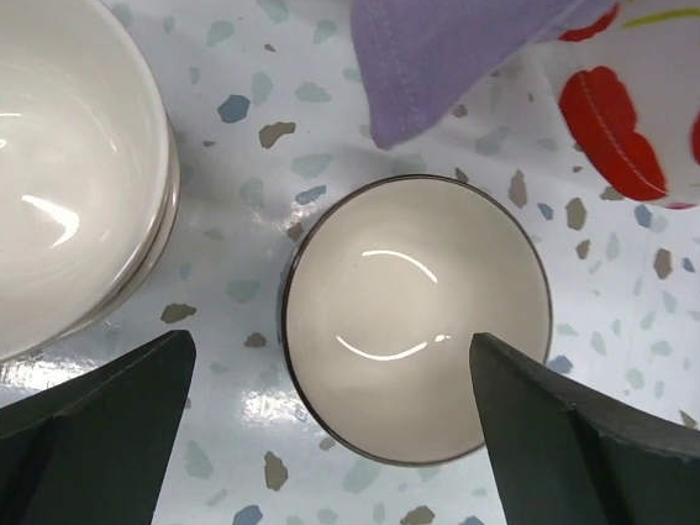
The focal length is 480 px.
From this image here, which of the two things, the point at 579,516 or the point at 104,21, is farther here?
the point at 104,21

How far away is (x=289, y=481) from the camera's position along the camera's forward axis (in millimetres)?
233

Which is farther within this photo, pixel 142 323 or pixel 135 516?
pixel 142 323

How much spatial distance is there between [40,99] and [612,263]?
294 millimetres

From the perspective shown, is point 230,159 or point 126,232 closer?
point 126,232

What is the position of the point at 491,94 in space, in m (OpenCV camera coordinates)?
(0.078, -0.092, 0.262)

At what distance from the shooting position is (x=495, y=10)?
0.266 ft

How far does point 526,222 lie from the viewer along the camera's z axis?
0.267 metres

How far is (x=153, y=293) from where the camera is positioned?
0.218m

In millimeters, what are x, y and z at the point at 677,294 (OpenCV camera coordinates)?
(205, 20, 295)

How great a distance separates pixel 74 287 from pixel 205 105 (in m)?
0.107

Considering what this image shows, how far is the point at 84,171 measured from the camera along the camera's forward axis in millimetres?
177

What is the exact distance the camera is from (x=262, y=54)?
0.231 m

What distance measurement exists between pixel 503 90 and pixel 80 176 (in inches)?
8.36

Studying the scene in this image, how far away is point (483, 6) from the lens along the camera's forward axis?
0.084 m

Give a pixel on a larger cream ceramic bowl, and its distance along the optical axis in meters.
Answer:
[41,151], 0.175 meters

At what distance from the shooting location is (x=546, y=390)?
0.312 ft

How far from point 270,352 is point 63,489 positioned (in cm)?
14.9
